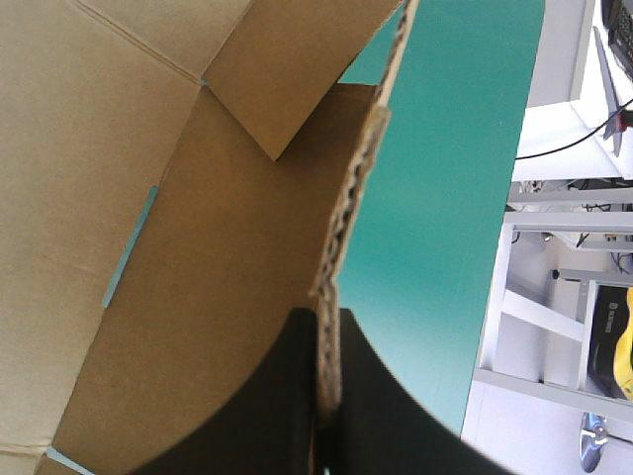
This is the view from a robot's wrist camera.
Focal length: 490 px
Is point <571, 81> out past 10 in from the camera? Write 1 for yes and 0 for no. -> 1
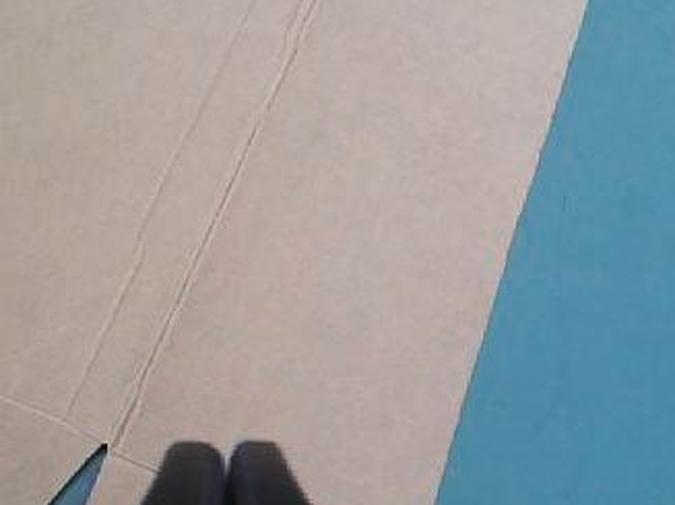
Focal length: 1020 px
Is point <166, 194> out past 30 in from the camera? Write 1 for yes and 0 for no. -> 0
